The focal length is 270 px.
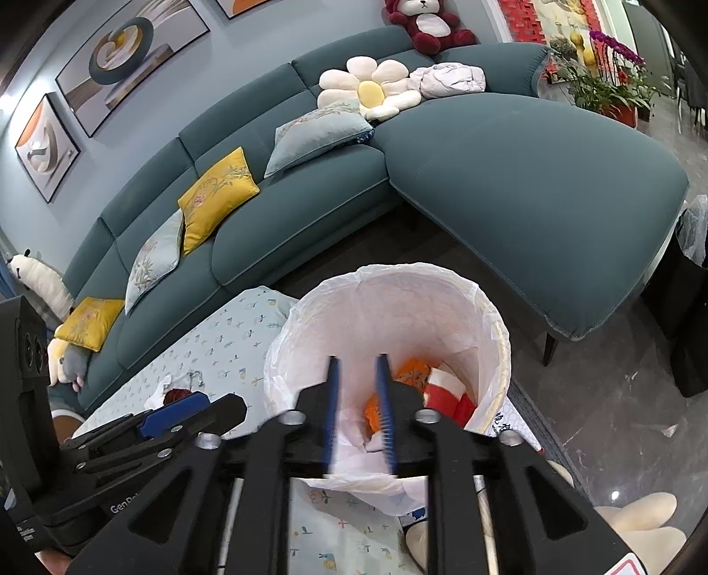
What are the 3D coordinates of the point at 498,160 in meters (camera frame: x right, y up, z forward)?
(0.301, 0.289, 0.470)

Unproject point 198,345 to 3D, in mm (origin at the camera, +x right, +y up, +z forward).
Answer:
(-303, -91, 461)

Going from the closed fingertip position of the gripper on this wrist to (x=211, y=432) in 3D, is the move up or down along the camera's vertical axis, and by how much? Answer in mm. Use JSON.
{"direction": "down", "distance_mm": 33}

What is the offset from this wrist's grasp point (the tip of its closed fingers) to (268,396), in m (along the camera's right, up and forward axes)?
(-0.094, -0.069, 0.141)

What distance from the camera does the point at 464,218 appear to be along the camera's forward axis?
0.505m

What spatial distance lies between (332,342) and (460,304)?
176 mm

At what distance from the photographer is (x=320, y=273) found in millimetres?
1152

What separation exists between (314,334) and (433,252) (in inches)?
29.46

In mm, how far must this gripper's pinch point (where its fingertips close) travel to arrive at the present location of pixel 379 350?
291

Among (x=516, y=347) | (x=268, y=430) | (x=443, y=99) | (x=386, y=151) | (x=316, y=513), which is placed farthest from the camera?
(x=443, y=99)

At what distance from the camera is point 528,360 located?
0.595 meters

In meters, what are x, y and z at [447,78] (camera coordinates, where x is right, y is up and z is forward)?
(0.417, 1.000, 0.904)

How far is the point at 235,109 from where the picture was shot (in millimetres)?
1058

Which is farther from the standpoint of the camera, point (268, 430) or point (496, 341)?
point (496, 341)

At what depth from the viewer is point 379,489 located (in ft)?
0.570

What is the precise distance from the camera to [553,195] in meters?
0.361

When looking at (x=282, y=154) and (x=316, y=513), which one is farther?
(x=282, y=154)

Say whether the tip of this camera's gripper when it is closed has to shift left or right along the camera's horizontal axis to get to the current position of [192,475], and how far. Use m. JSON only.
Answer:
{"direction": "left", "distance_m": 0.045}

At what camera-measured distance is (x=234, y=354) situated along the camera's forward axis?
394 millimetres

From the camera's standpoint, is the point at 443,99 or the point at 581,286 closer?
the point at 581,286

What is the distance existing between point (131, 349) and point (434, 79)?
1.808m

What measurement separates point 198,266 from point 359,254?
0.644 meters

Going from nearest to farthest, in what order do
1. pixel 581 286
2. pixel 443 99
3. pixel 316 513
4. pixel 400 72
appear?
pixel 316 513
pixel 581 286
pixel 443 99
pixel 400 72

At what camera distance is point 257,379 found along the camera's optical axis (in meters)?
0.338

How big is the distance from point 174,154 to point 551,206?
5.239 ft

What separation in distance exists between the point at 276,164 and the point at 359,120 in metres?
0.343

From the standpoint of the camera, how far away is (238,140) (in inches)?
43.79
